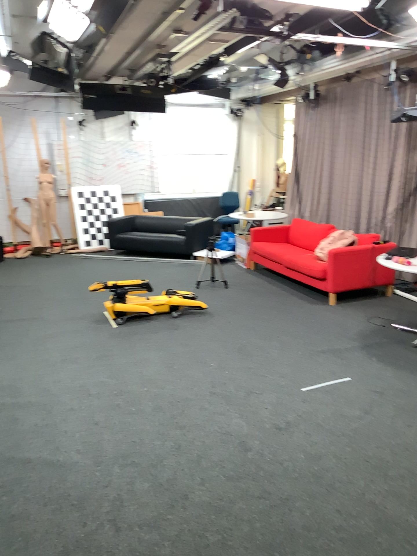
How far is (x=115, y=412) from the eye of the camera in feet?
10.0

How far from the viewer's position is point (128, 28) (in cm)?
444

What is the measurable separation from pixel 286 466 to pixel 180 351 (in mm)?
1718

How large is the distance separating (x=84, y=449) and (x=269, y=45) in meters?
4.24

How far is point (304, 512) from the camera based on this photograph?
7.15ft

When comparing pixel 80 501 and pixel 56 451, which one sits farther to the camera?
pixel 56 451

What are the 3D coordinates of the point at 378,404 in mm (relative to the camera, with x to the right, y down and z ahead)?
(1157, 898, 3137)

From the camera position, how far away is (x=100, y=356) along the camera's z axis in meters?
3.95

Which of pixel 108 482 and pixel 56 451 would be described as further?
pixel 56 451

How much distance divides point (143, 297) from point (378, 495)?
3185mm

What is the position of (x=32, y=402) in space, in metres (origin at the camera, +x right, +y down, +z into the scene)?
(-1.22, 0.90, 3.21)

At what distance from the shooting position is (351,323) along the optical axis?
467 centimetres

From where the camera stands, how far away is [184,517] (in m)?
2.16

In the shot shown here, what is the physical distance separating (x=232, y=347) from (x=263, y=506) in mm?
1955

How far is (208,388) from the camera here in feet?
11.1

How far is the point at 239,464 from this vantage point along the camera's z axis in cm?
252

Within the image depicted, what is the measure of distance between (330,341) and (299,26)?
2827mm

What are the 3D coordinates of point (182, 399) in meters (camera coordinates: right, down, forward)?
(-0.18, 0.89, 3.22)

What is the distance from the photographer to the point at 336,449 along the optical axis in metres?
2.65

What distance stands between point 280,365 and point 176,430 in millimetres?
1225
